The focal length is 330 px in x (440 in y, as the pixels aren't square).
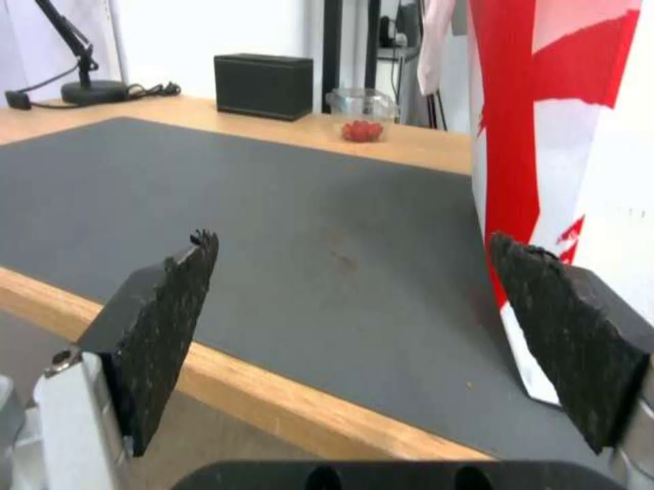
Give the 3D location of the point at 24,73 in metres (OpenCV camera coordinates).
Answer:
(-1.000, -0.416, 1.091)

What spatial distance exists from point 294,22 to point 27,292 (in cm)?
79.9

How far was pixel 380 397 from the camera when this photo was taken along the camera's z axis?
205 mm

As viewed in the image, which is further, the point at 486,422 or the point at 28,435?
the point at 486,422

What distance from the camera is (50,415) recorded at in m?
0.06

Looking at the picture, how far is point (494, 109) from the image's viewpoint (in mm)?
227

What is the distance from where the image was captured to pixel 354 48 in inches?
54.73

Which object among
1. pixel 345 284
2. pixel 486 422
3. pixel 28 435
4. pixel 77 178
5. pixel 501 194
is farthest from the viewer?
pixel 77 178

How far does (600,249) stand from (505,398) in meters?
0.08

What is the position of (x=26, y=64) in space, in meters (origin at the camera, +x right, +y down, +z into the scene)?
(-0.989, -0.435, 1.087)

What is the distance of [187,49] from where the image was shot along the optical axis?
3.048ft

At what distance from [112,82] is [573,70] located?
1.03m

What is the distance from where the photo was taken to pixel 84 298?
0.27 m

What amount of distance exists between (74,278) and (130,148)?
0.33 metres

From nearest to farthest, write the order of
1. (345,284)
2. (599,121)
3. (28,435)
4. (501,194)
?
(28,435) → (599,121) → (501,194) → (345,284)

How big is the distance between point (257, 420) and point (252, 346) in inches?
1.45

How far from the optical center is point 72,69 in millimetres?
1026

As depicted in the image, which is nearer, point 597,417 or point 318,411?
point 597,417

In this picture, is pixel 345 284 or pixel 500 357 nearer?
pixel 500 357

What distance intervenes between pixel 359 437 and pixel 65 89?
0.98 metres

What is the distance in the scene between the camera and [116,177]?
46.0 centimetres

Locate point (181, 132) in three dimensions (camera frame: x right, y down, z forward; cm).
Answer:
(-28.2, -15.8, 63.8)

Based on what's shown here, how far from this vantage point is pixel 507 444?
7.26 inches
